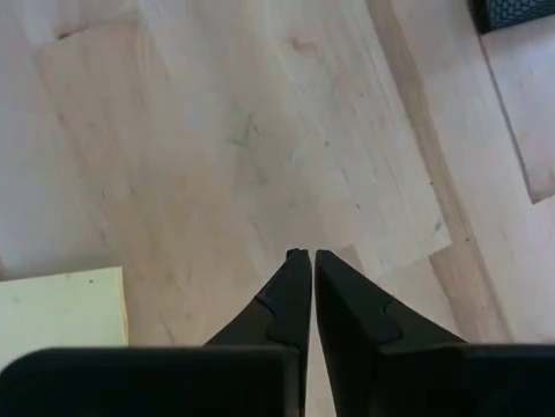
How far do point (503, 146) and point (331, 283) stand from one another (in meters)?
0.13

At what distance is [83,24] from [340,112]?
10.7 cm

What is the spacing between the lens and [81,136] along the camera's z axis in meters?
0.15

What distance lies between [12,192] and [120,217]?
1.64 inches

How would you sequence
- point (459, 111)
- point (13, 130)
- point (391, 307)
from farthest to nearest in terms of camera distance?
point (459, 111) → point (13, 130) → point (391, 307)

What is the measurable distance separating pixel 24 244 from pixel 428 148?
17.2 cm

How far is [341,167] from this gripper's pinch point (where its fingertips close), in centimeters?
6.6

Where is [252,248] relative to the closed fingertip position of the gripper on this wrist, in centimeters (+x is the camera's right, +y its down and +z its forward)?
(-2.3, -0.2, 5.1)

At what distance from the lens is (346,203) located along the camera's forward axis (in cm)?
16.3

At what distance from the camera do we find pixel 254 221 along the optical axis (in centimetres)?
15.9

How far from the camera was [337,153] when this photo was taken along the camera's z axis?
0.16 metres

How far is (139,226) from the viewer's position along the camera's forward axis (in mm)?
154

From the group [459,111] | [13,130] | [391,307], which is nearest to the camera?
[391,307]

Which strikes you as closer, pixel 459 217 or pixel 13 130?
pixel 13 130

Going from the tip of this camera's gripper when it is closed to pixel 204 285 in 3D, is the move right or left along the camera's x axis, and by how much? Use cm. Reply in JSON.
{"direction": "left", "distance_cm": 4.3}

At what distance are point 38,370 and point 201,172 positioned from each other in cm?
12.3

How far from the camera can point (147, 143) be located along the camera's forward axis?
0.498ft

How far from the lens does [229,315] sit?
0.531 feet

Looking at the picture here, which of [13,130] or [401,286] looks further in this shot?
[401,286]

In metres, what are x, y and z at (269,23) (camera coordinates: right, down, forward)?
(-0.003, -0.075, 0.153)

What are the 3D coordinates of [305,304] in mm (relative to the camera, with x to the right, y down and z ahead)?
(6, 19, 73)

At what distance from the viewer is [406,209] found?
6.57 inches

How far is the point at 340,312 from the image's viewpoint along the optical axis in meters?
0.08

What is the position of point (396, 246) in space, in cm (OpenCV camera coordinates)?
(5.3, 1.7, 16.8)

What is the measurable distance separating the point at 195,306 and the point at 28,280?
0.215 feet

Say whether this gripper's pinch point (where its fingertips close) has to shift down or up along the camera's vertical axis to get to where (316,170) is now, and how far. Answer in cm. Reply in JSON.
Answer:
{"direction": "up", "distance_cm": 3.5}
